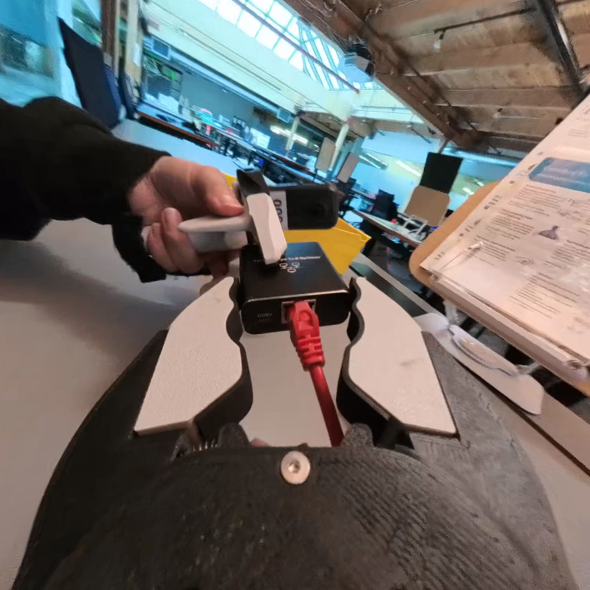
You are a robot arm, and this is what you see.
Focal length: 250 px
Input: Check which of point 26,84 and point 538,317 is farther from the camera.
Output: point 26,84
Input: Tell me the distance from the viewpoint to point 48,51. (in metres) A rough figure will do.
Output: 4.5
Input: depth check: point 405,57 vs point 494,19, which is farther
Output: point 405,57
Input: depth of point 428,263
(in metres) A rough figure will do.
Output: 0.4
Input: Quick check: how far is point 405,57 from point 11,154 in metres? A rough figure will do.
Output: 7.1
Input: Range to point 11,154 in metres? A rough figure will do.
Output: 0.2
